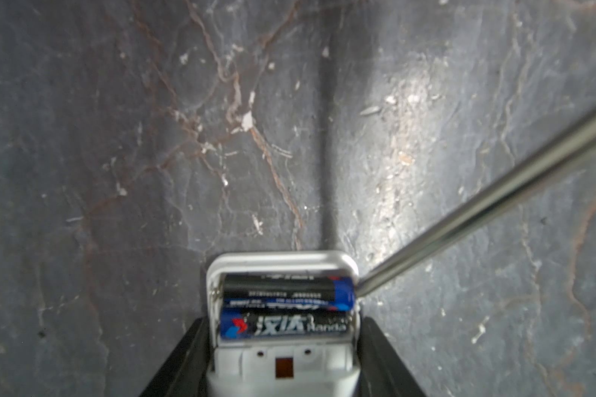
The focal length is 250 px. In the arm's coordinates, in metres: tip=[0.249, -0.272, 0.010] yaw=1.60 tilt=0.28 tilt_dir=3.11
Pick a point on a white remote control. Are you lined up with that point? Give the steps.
White remote control: pixel (280, 395)
Going straight down, the gripper lands at: (280, 337)
Error right in the picture ≈ -0.001 m
Error up in the picture ≈ -0.010 m
Picture right, in the arm's axes = (cos(yaw), sin(yaw)) = (cos(1.60), sin(1.60)) = (-0.029, 1.000)
Picture up, in the arm's axes = (-sin(yaw), cos(yaw)) = (-1.000, -0.029)
Move = error right * picture right + error up * picture up = -0.001 * (-0.029, 1.000) + (-0.010) * (-1.000, -0.029) = (0.010, -0.001) m
Goal = tip + move = (0.249, -0.272) + (0.010, -0.001) = (0.259, -0.273) m
Distance to move = sqrt(0.010^2 + (-0.001)^2) = 0.010 m
Lined up (within 0.02 m)? 0.010 < 0.02, so yes
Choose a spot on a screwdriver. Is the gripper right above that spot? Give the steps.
Screwdriver: pixel (495, 191)
Going straight down, the gripper lands at: (280, 337)
Error right in the picture ≈ 0.076 m
Error up in the picture ≈ 0.050 m
Picture right, in the arm's axes = (cos(yaw), sin(yaw)) = (cos(1.60), sin(1.60)) = (-0.029, 1.000)
Picture up, in the arm's axes = (-sin(yaw), cos(yaw)) = (-1.000, -0.029)
Move = error right * picture right + error up * picture up = 0.076 * (-0.029, 1.000) + 0.050 * (-1.000, -0.029) = (-0.052, 0.075) m
Goal = tip + move = (0.249, -0.272) + (-0.052, 0.075) = (0.197, -0.197) m
Distance to move = sqrt((-0.052)^2 + 0.075^2) = 0.091 m
Lined up (within 0.02 m)? 0.091 >= 0.02, so no
